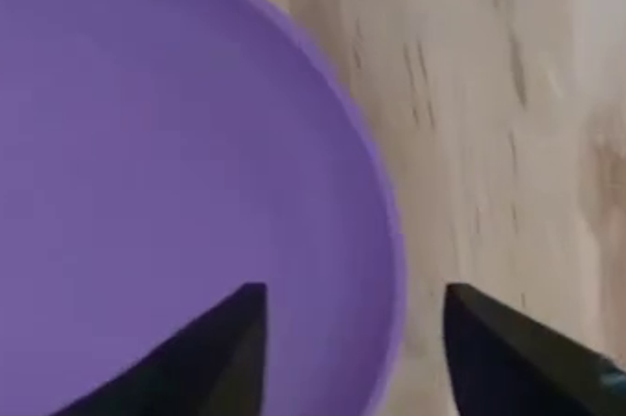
**Question:** Left or right of the gripper: the purple plate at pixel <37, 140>?
**Answer:** Left

**Question:** What distance along the pointing axis separates the jaws from the purple plate? Round it.
**Answer:** Around 7 centimetres

**Question:** From the end effector's own viewpoint, up or down to point at the purple plate?
**Answer:** Up

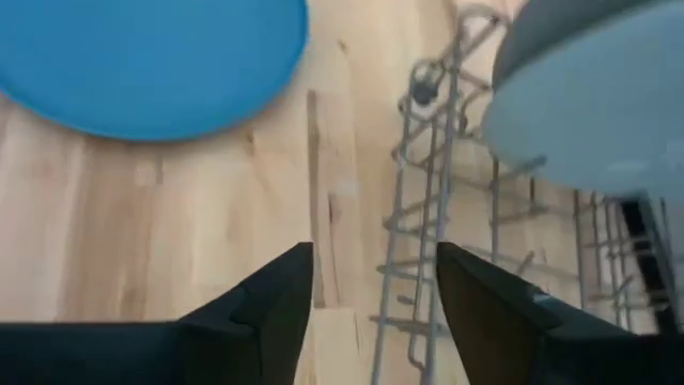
**Question:** Left or right of the gripper: the light blue plate at pixel <139, 70>?
**Answer:** Left

**Question:** What distance along the pointing axis separates the jaws from the light blue plate at pixel <139, 70>? Round it.
**Answer:** Around 20 centimetres

**Question:** From the end effector's own viewpoint, up or down to point at the light blue plate at pixel <139, 70>?
**Answer:** Up

